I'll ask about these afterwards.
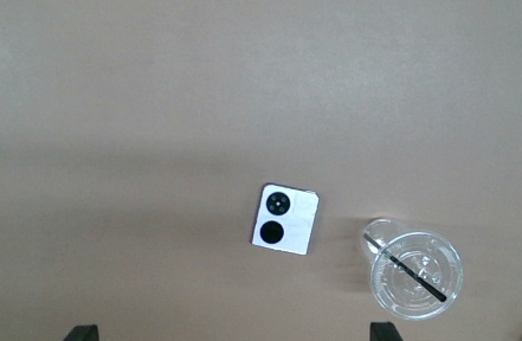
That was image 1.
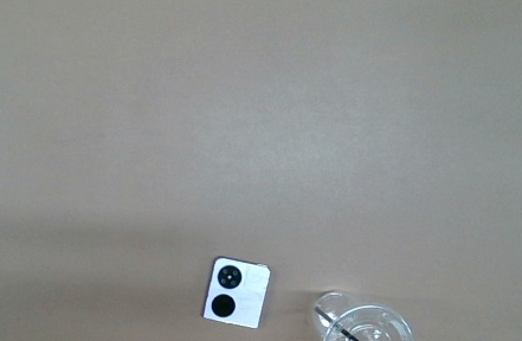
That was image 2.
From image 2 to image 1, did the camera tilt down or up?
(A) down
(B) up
(A) down
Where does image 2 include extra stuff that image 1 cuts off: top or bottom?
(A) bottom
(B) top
(B) top
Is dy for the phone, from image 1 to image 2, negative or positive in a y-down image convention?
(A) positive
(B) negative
(A) positive
